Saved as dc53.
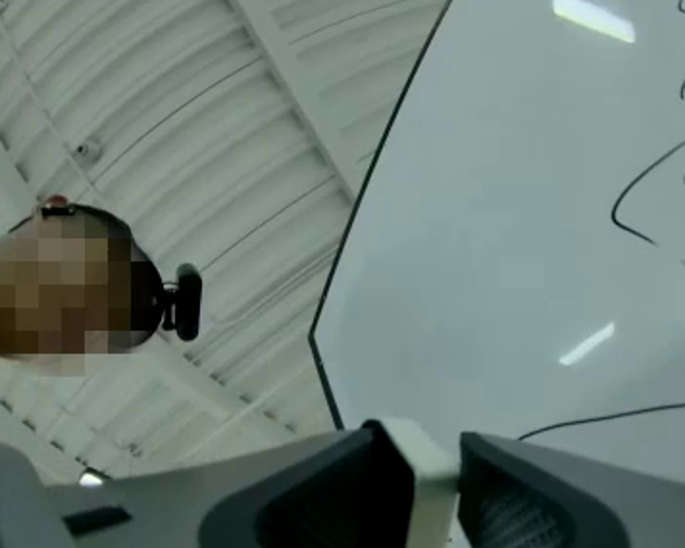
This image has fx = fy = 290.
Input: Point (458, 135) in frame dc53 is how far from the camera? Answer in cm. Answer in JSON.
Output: {"result_cm": 26.9}
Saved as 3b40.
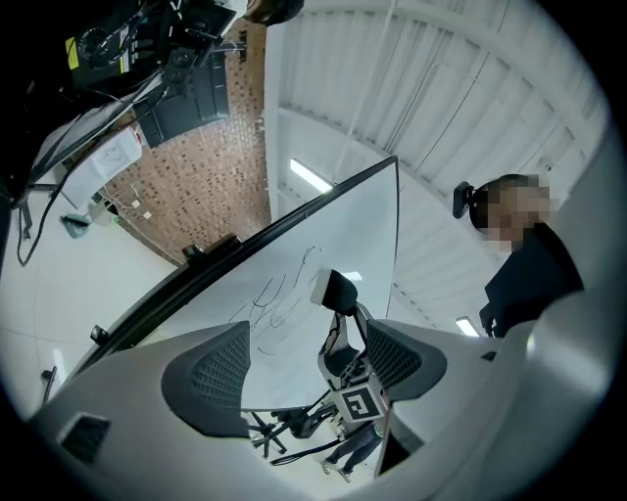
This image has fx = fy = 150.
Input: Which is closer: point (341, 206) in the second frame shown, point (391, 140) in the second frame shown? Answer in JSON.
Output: {"result": "point (341, 206) in the second frame shown"}
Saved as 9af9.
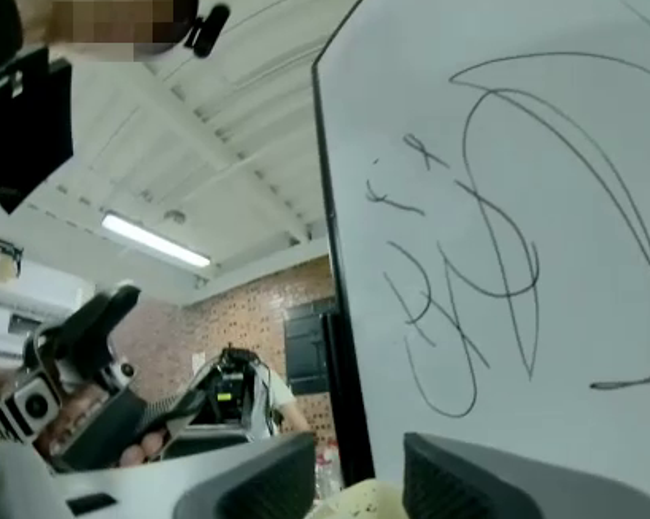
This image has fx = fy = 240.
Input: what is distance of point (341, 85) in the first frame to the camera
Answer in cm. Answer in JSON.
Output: {"result_cm": 148.3}
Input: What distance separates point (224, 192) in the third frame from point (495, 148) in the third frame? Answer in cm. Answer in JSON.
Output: {"result_cm": 266.3}
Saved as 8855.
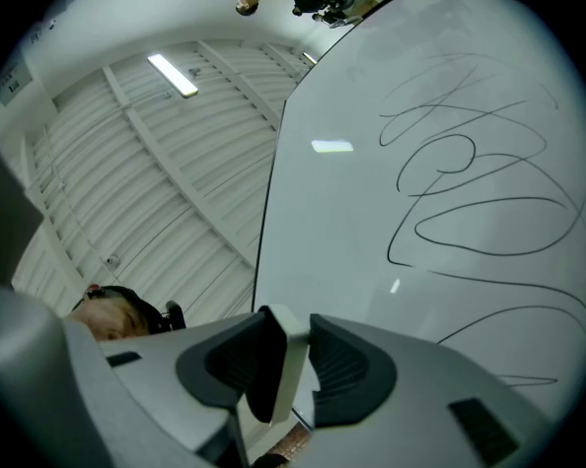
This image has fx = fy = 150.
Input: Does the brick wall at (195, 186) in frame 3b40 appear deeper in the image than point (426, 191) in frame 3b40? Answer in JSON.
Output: {"result": true}
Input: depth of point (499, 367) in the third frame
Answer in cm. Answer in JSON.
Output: {"result_cm": 9.8}
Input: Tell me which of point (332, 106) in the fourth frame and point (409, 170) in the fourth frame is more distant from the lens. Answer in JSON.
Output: {"result": "point (332, 106) in the fourth frame"}
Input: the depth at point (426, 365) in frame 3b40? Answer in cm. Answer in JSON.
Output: {"result_cm": 3.6}
